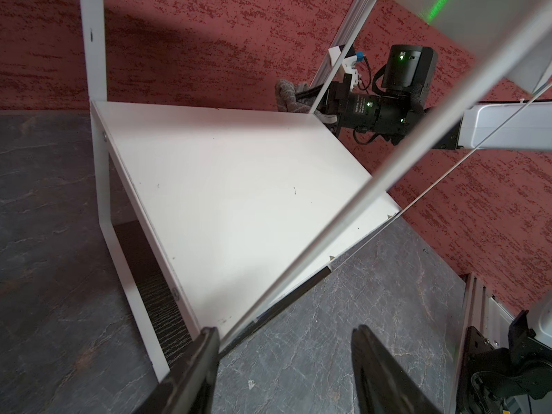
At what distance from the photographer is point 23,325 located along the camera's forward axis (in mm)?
227

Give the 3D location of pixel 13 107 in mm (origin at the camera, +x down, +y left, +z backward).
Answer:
(-145, 405, -376)

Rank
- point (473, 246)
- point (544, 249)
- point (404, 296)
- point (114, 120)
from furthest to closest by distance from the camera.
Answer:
point (473, 246) > point (544, 249) > point (404, 296) > point (114, 120)

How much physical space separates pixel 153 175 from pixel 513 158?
2.491 ft

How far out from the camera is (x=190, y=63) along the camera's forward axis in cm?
49.7

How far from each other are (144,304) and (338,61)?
45.7 centimetres

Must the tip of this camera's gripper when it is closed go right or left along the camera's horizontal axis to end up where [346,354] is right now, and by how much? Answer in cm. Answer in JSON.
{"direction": "right", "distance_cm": 10.1}

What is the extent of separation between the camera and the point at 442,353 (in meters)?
0.427

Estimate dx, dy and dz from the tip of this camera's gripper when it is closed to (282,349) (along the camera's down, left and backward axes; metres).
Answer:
(0.128, -0.006, -0.216)

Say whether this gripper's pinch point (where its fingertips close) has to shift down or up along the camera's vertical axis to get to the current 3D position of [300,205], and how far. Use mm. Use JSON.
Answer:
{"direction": "up", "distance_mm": 51}

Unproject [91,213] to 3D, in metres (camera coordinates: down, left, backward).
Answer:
(0.007, 0.239, -0.312)

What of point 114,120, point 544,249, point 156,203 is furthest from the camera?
point 544,249

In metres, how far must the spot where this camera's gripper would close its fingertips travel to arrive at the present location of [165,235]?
0.093

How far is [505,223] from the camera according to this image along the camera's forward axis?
576 millimetres

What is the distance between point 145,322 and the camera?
0.262 m

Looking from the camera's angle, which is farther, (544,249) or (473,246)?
(473,246)

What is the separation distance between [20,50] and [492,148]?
0.670 m

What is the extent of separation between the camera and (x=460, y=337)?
474 millimetres

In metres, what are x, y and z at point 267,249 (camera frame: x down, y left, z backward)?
(0.028, 0.006, -0.169)

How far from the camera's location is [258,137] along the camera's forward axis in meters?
0.258

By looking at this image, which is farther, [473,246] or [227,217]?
[473,246]

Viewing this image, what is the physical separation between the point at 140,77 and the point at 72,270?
14.00 inches

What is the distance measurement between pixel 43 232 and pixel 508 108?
1.945 ft

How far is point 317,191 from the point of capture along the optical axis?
24.4 cm

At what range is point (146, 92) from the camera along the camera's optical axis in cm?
48.5

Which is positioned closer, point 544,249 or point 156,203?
point 156,203
